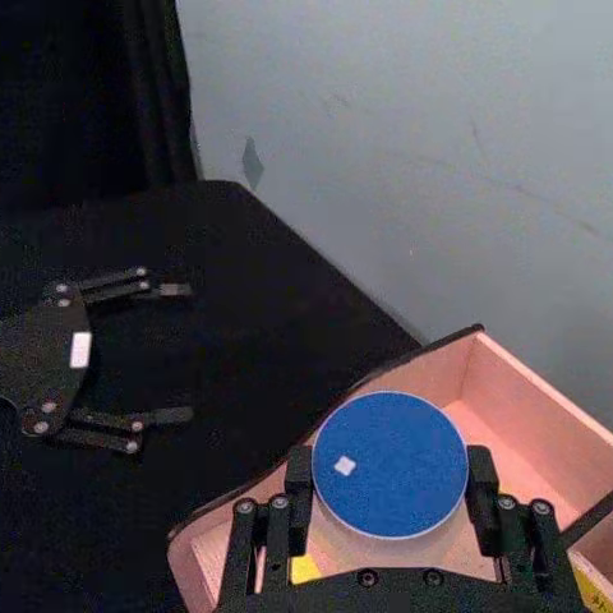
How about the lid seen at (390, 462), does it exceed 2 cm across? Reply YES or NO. YES
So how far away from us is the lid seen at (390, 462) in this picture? 151 mm
